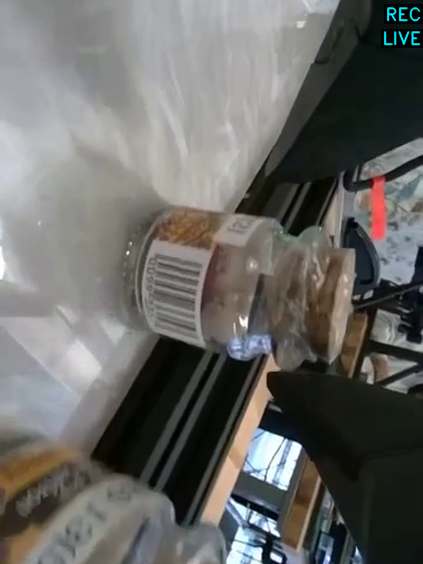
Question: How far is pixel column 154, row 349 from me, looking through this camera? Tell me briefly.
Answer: Around 13.4 cm.

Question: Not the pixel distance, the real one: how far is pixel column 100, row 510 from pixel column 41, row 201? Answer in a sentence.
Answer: It's about 6.6 cm.

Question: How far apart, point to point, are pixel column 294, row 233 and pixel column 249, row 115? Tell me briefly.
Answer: About 8.5 cm.

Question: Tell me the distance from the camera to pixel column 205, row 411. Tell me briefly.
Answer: About 16.8 cm.

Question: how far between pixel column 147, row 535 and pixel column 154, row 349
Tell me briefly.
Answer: Roughly 7.4 cm in a straight line.

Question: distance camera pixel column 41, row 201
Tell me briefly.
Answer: Maybe 8.7 cm.

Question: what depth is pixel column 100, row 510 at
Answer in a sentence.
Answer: It's about 6.6 cm away.

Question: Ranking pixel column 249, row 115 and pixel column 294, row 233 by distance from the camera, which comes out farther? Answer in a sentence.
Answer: Pixel column 294, row 233 is farther.

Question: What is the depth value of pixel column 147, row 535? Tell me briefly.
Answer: Depth: 6.4 cm.

